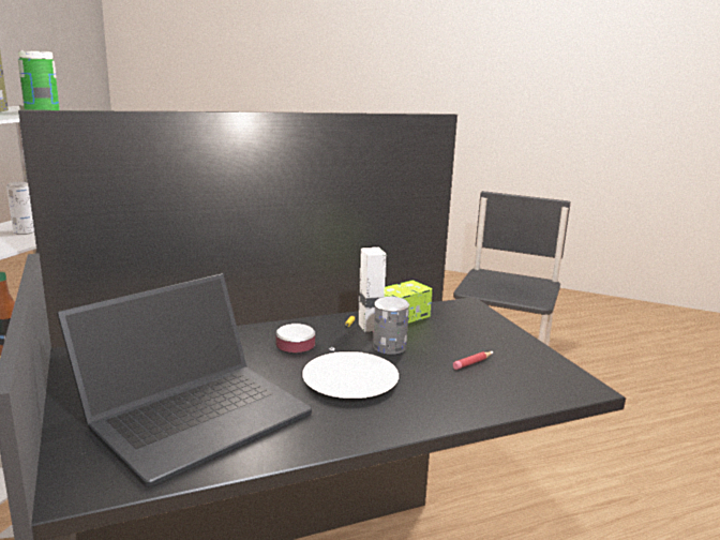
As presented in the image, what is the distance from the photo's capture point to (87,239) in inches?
59.54

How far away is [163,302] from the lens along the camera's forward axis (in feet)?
3.94

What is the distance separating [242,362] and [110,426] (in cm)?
28.7

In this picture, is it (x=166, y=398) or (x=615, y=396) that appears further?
(x=615, y=396)

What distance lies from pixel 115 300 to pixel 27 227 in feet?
2.52

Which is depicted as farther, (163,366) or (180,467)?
(163,366)

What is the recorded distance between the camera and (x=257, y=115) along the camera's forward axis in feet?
5.14

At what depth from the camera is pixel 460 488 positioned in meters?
2.28

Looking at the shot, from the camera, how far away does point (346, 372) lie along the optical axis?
1.30 m

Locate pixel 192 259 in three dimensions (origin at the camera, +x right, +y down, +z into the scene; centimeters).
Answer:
(-41.9, -2.5, 161.9)

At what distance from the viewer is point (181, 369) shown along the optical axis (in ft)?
3.95

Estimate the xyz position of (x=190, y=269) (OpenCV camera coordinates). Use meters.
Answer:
(-0.426, -0.001, 1.625)

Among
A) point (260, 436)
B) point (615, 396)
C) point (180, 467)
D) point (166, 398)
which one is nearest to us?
point (180, 467)

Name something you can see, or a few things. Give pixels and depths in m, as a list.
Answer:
- can [390, 325]: 1.365 m
- plate [350, 374]: 1.294 m
- box [371, 285]: 1.466 m

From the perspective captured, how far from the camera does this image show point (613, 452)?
2.51 meters

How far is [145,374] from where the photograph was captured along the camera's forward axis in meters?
1.16

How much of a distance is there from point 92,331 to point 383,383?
0.53 m

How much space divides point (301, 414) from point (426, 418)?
0.23m
